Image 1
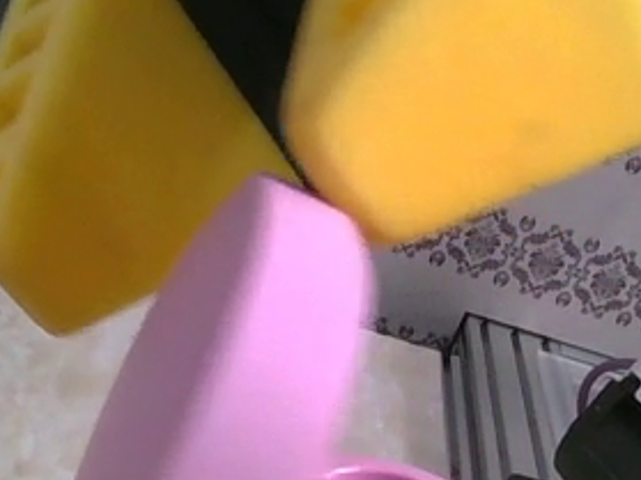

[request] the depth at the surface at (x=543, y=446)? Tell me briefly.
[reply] Its depth is about 0.659 meters.
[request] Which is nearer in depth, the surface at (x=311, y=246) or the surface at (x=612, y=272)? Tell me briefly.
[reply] That would be the surface at (x=311, y=246).
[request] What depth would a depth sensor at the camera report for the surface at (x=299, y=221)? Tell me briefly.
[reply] It's roughly 0.069 meters from the lens.
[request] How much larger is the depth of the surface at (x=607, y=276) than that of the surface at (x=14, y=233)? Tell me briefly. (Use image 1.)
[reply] Just about 0.664 meters.
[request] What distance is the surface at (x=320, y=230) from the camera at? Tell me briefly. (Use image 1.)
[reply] Roughly 0.070 meters.
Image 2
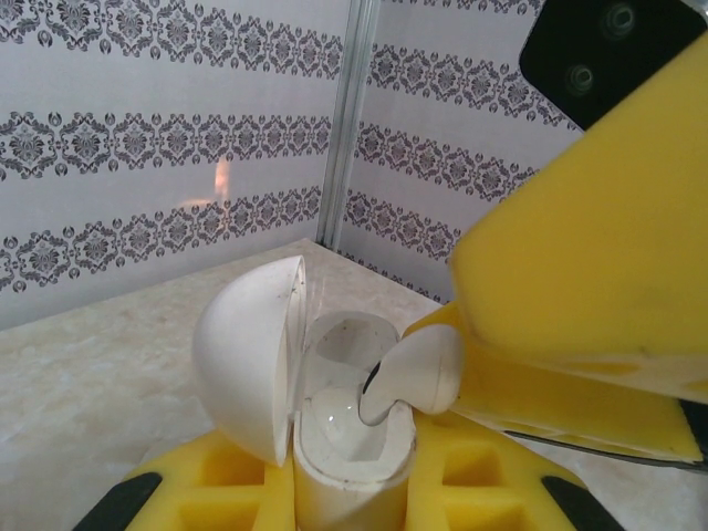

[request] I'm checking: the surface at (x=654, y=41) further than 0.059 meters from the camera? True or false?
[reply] True.
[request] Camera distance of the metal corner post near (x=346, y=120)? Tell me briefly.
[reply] It's roughly 0.824 meters from the lens.
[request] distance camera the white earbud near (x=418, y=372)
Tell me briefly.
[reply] Somewhere near 0.073 meters.
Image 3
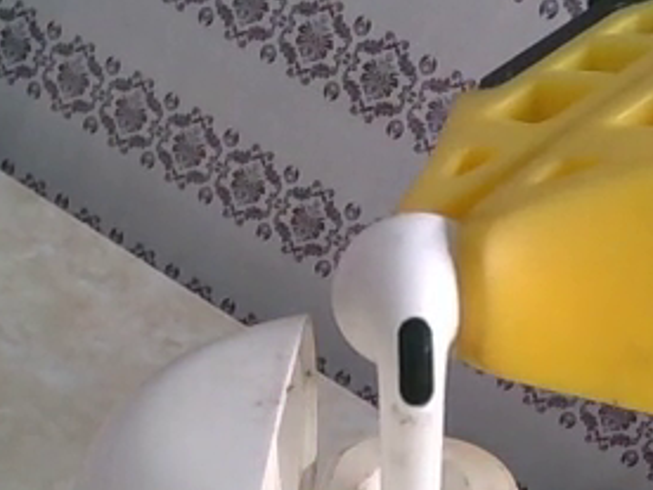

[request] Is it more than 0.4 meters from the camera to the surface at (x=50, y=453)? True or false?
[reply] True.
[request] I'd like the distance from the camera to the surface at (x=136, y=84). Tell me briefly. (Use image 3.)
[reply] 0.813 meters or so.
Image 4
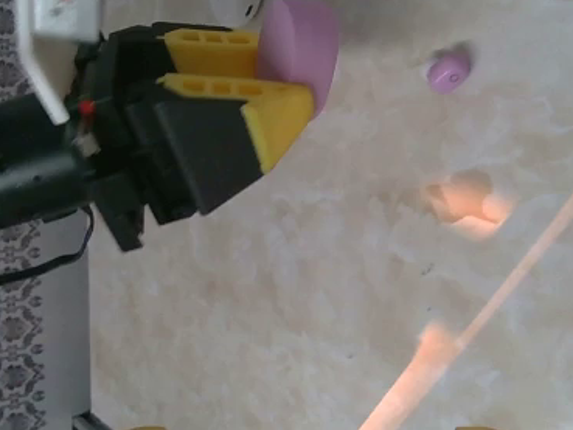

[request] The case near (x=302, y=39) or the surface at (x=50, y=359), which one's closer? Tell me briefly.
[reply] The case near (x=302, y=39), I think.
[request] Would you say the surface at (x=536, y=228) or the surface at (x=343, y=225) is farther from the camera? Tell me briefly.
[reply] It would be the surface at (x=343, y=225).
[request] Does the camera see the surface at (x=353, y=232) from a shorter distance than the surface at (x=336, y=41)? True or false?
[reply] False.
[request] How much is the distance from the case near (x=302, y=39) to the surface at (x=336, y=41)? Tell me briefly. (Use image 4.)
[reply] Roughly 0.018 meters.
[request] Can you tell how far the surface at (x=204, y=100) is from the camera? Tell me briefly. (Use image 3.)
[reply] About 0.795 meters.
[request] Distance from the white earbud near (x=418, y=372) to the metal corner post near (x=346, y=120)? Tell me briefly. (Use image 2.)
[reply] 0.808 meters or so.
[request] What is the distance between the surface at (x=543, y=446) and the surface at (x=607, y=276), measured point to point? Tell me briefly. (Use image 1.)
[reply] They're about 0.186 meters apart.
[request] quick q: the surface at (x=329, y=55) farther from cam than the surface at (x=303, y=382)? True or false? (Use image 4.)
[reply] False.
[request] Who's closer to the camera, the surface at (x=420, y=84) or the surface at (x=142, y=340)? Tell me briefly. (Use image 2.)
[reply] Closer: the surface at (x=142, y=340)
